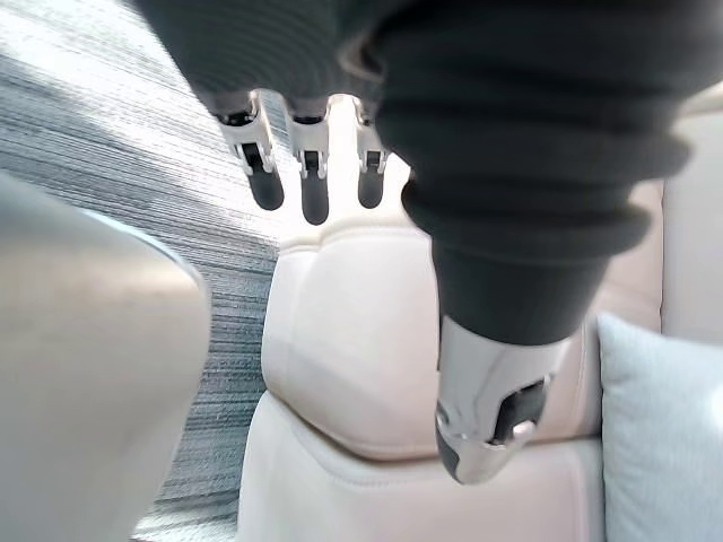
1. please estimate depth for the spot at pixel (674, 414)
Estimated at 36.0 cm.
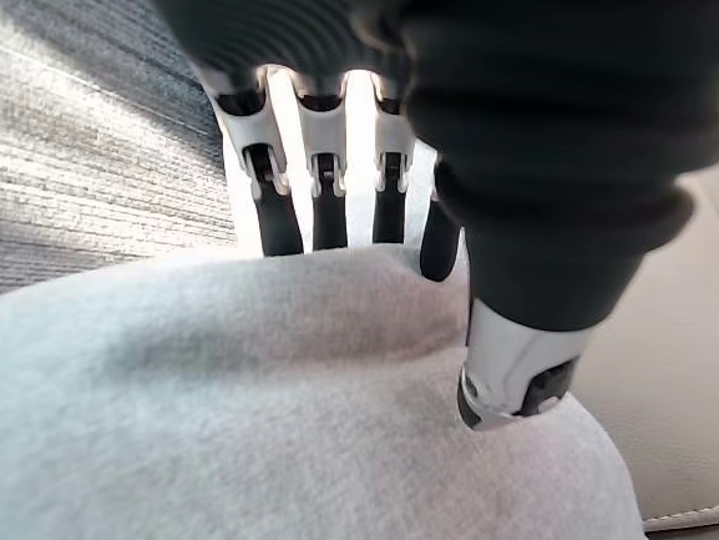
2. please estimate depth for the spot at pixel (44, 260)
Estimated at 23.2 cm.
